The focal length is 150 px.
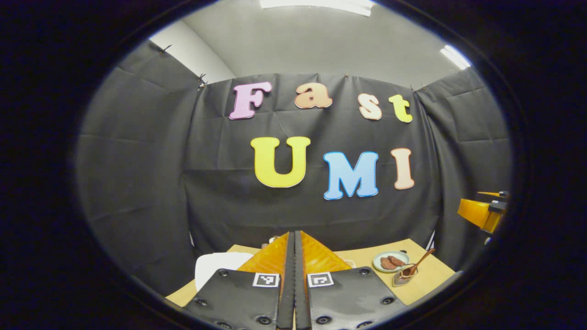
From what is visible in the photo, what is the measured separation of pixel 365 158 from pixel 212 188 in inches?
38.79

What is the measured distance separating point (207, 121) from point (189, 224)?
34.49 inches

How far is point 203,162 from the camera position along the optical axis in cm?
84.8

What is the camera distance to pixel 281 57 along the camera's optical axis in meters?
1.683

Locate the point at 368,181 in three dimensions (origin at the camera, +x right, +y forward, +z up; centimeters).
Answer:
(45.2, 80.9, -10.1)

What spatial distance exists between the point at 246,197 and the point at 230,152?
333 millimetres

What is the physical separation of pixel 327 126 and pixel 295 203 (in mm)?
565

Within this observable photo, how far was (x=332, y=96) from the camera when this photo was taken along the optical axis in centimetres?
88.0

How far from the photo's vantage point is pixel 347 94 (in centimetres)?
86.5

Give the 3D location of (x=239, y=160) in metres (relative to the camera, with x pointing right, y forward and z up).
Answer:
(-0.335, 0.860, 0.043)

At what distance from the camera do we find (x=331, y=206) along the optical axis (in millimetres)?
821

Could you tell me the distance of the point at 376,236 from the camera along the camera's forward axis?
0.778 meters

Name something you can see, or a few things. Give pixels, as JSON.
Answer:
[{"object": "white rice cooker", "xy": [215, 268]}, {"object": "chopstick holder", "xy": [403, 277]}, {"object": "wooden spoon", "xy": [421, 262]}]

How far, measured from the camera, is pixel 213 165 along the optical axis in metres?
0.852

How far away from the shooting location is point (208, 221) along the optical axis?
821mm
